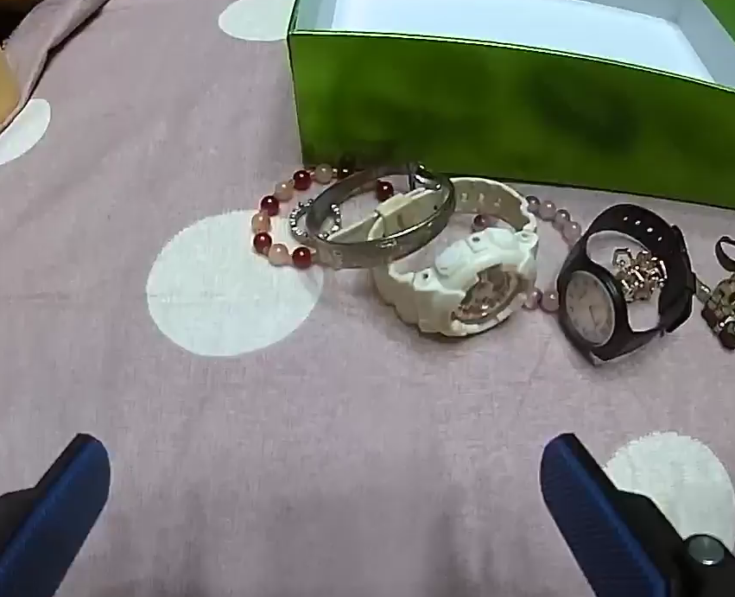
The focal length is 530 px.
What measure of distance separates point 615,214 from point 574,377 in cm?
7.2

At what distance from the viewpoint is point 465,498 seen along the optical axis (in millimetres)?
167

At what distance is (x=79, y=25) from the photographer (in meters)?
0.313

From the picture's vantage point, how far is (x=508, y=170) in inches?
8.99

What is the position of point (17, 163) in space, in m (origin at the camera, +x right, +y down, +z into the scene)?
(-0.191, -0.074, 0.240)

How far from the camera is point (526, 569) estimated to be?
0.154 metres

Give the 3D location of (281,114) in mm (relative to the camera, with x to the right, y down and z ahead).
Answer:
(-43, -94, 256)

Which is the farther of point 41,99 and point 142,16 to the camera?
point 142,16

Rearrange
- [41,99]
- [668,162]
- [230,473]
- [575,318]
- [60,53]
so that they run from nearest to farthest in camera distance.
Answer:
[230,473], [575,318], [668,162], [41,99], [60,53]

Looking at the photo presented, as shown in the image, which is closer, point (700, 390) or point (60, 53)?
point (700, 390)

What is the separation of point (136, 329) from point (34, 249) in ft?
0.247

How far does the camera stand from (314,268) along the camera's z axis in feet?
0.689

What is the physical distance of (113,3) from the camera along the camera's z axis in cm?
32.7

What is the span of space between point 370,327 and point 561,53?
0.412 feet

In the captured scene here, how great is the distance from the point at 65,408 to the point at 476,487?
6.02 inches

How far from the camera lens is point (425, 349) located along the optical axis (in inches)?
7.62

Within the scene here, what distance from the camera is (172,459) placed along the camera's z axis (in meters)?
0.169
